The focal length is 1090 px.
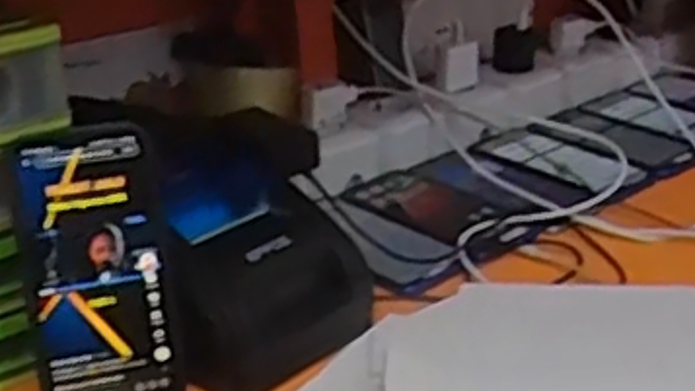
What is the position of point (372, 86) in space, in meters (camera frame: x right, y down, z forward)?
(0.023, -0.101, 1.004)

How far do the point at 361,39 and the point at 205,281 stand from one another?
0.402 metres

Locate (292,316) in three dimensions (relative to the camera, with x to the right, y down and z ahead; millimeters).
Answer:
(-34, 76, 682)

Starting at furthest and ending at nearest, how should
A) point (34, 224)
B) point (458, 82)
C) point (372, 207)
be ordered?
1. point (458, 82)
2. point (372, 207)
3. point (34, 224)

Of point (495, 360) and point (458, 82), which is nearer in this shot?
point (495, 360)

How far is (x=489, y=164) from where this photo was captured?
95.7cm

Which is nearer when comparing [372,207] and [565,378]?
[565,378]

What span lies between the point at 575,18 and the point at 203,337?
64.3cm

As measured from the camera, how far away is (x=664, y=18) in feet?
4.034

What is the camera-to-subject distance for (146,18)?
0.947 meters

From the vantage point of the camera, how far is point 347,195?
3.056 feet

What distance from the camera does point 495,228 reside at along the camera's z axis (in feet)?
2.749

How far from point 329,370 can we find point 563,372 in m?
0.142

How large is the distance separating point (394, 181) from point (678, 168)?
0.261m

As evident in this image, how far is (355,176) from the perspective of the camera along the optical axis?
942mm

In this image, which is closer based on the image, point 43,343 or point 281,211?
point 43,343

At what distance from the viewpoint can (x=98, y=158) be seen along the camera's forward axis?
2.072ft

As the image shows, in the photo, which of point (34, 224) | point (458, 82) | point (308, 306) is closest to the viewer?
point (34, 224)

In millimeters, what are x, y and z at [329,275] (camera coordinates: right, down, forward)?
(-11, 51, 696)

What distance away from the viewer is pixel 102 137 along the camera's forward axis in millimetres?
632

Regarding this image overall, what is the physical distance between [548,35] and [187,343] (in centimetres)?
64.7

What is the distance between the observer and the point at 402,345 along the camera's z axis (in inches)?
25.88

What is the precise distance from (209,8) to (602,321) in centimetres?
45.7
